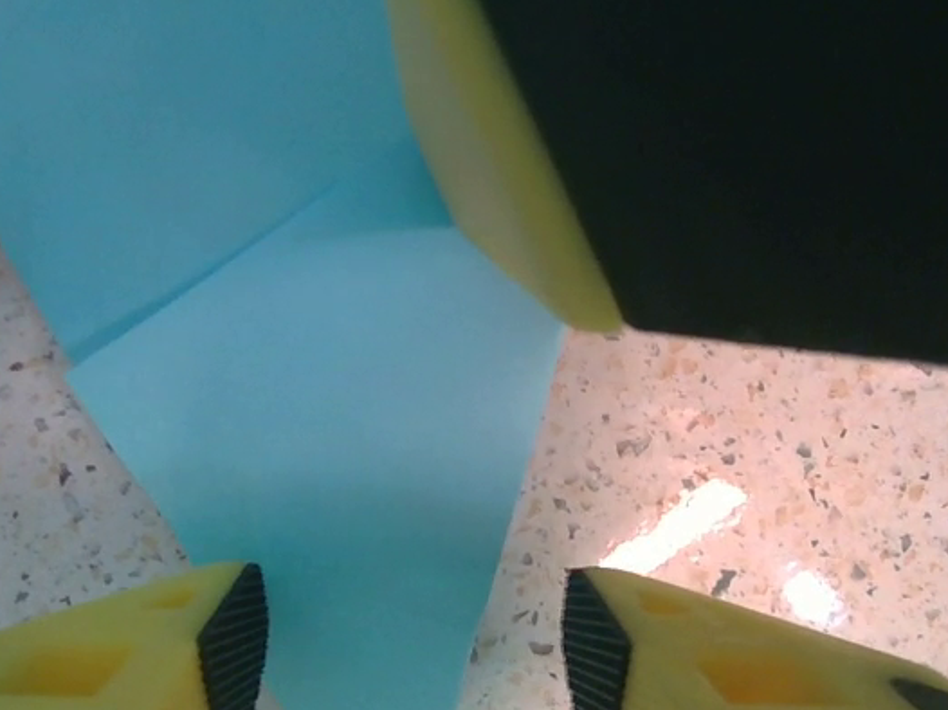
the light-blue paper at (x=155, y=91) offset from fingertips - 4.5 centimetres left, 5.7 centimetres up, 5.7 centimetres forward
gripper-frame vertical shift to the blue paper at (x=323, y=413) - 0.9 centimetres up
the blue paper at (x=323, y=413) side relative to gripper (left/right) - left
